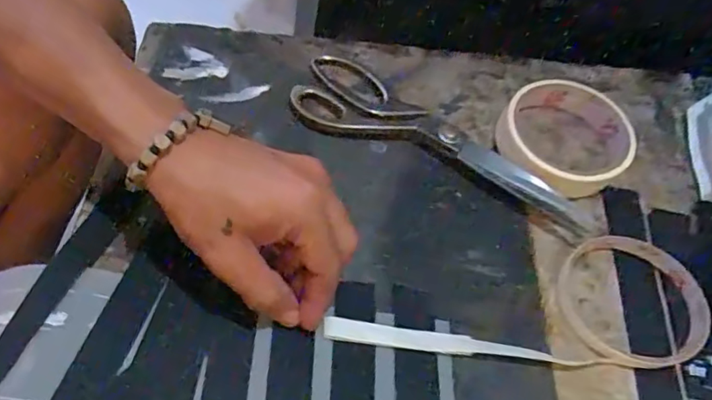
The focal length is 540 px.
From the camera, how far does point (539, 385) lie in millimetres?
346

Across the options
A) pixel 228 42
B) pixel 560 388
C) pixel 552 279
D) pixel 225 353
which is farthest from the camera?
pixel 228 42

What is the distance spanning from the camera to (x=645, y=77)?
1.634ft

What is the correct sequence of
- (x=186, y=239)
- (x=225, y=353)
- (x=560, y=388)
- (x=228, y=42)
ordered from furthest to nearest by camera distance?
(x=228, y=42) > (x=560, y=388) > (x=225, y=353) > (x=186, y=239)

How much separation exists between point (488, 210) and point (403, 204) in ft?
0.195

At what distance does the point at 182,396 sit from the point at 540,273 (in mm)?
245

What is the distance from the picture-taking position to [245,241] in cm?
27.9

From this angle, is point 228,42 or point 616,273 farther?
point 228,42

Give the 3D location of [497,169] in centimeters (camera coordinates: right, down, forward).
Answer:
(9.8, -2.3, 41.3)

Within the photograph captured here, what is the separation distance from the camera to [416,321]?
0.352 meters

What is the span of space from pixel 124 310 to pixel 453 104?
292 mm

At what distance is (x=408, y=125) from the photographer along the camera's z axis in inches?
16.45

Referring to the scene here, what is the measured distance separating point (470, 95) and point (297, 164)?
0.701ft

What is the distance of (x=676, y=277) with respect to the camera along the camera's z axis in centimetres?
39.6

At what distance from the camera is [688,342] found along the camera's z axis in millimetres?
375

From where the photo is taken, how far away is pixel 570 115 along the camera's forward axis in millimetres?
453

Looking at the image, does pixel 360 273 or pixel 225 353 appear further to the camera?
pixel 360 273

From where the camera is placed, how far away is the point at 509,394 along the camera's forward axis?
13.43 inches

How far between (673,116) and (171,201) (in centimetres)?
40.6

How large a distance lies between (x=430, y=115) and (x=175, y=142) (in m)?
0.220

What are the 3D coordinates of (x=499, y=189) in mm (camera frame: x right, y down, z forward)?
(98, -8, 410)

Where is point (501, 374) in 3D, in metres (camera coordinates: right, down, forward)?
(0.081, 0.102, 0.345)

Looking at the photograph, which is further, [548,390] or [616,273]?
[616,273]
